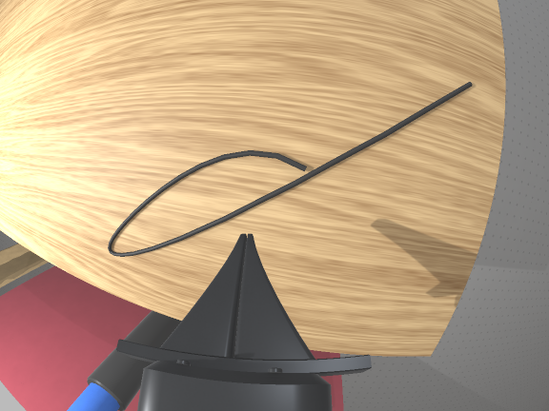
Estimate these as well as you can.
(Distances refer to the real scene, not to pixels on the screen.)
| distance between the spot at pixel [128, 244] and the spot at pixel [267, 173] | 154 mm |
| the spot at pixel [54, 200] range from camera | 226 mm |
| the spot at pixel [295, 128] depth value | 169 mm |
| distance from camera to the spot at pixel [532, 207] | 658 mm |
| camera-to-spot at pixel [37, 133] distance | 213 mm |
